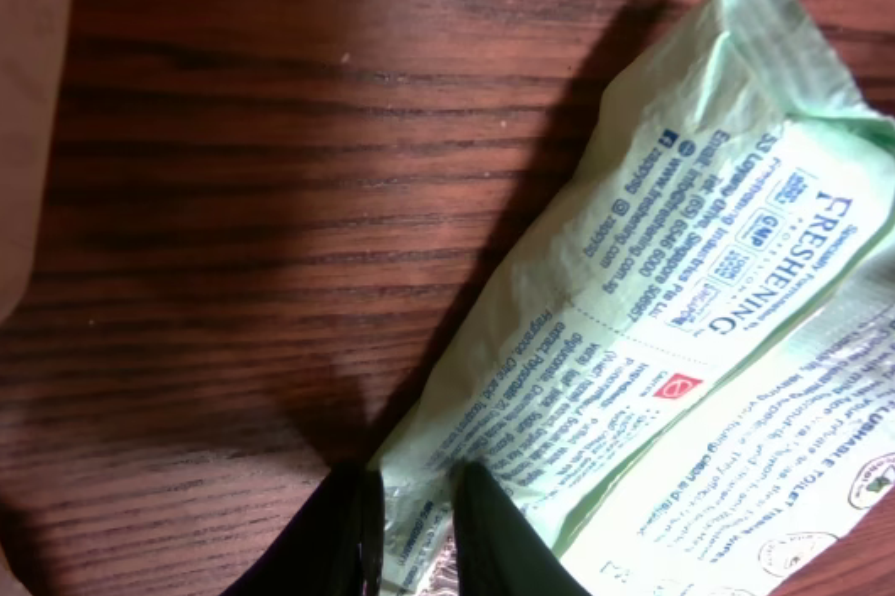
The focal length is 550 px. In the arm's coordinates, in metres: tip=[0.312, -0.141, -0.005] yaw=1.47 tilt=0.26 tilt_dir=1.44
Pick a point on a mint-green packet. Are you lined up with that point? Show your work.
Mint-green packet: at (689, 392)
Where the gripper would land: (406, 488)
Gap right in the picture ≈ 0.045 m
Gap up in the picture ≈ 0.019 m
Picture right, in the arm's axes = (cos(yaw), sin(yaw)) = (cos(1.47), sin(1.47)) = (0.101, 0.995)
Picture up, in the arm's axes = (-sin(yaw), cos(yaw)) = (-0.995, 0.101)
Move = gap right × picture right + gap up × picture up = 0.045 × (0.101, 0.995) + 0.019 × (-0.995, 0.101) = (-0.014, 0.047) m
Goal = tip + move = (0.312, -0.141) + (-0.014, 0.047) = (0.298, -0.094) m
Length of the move = √((-0.014)² + 0.047²) = 0.049 m
Lined up (within 0.02 m)? 0.049 ≥ 0.02, so no
